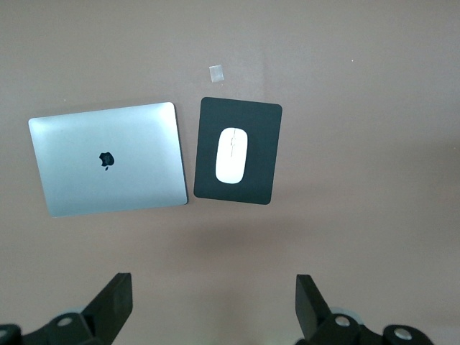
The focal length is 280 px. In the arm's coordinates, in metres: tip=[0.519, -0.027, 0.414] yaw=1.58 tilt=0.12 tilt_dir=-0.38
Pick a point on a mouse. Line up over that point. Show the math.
Mouse: at (232, 147)
Going straight down, the gripper lands at: (235, 167)
Gap right in the picture ≈ -0.007 m
Gap up in the picture ≈ 0.040 m
Picture right, in the arm's axes = (cos(yaw), sin(yaw)) = (cos(1.58), sin(1.58)) = (-0.009, 1.000)
Picture up, in the arm's axes = (-sin(yaw), cos(yaw)) = (-1.000, -0.009)
Move = gap right × picture right + gap up × picture up = -0.007 × (-0.009, 1.000) + 0.040 × (-1.000, -0.009) = (-0.040, -0.007) m
New position = tip + move = (0.519, -0.027) + (-0.040, -0.007) = (0.479, -0.034) m
Length of the move = √((-0.040)² + (-0.007)²) = 0.041 m
Lined up before moving (within 0.02 m)? 0.041 ≥ 0.02, so no
